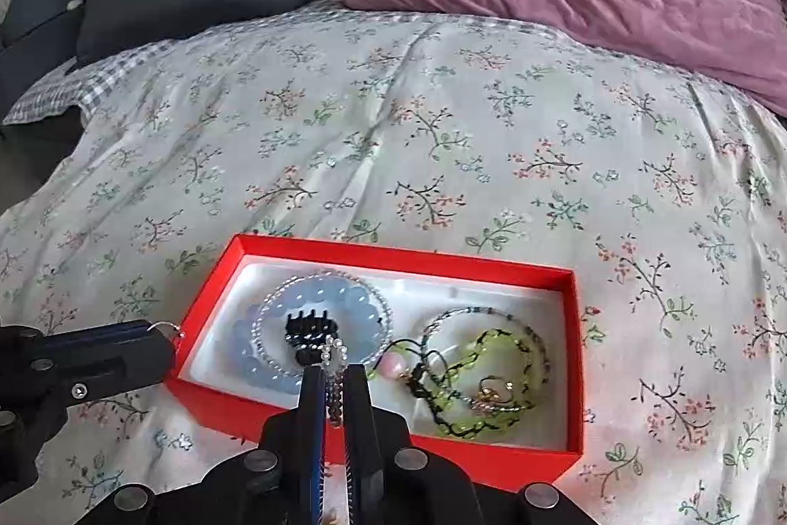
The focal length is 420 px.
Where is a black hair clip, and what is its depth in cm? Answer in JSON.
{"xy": [305, 331], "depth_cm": 18.3}
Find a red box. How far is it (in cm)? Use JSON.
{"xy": [498, 466], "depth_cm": 14.0}
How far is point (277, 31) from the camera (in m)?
0.534
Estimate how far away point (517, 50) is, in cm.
36.8
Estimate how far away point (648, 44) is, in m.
0.381
